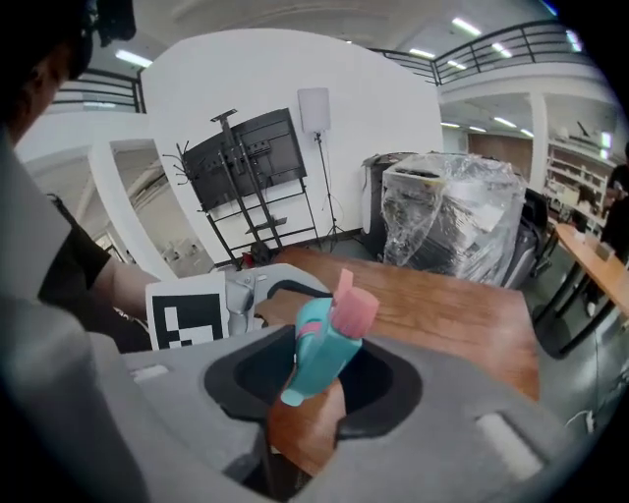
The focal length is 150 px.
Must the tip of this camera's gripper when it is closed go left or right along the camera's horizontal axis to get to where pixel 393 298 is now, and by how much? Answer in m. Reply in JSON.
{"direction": "right", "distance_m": 0.226}

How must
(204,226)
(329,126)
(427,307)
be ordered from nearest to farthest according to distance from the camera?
(427,307) < (329,126) < (204,226)

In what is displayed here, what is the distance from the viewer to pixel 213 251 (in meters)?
1.985

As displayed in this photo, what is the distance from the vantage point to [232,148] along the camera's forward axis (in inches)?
40.48

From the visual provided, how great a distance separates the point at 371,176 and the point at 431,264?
0.961 meters

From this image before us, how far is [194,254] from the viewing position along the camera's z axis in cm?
311.6

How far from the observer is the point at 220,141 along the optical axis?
1.027 m

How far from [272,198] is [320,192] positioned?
0.516m

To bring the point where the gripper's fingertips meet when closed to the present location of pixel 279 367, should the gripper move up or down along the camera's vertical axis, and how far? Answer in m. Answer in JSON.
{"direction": "down", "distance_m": 0.024}

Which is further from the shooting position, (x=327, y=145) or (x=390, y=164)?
(x=327, y=145)

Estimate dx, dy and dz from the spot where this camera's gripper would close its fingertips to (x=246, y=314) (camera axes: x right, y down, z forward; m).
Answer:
(-0.062, 0.009, 0.027)

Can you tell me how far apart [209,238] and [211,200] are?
31.46 inches

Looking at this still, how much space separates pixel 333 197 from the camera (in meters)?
1.591

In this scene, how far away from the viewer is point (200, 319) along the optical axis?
0.088 meters

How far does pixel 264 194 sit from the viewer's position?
1.430 metres

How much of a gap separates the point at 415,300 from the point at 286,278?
379 mm

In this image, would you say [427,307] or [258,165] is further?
[258,165]

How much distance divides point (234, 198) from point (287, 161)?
2.064ft

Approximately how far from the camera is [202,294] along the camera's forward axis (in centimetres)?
9.3

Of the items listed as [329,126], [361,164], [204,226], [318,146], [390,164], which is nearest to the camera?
[390,164]

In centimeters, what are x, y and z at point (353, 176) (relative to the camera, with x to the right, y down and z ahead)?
(40.2, -82.3, 149.3)

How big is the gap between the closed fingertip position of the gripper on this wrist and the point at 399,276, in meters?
0.436

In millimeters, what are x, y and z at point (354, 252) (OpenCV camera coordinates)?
(444, 14, 1707)

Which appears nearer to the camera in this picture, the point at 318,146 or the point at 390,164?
the point at 390,164

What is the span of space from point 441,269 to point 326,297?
583 mm

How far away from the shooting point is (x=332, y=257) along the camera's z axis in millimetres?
603

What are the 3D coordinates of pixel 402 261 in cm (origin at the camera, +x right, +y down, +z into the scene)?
(37.2, 4.3, 59.1)
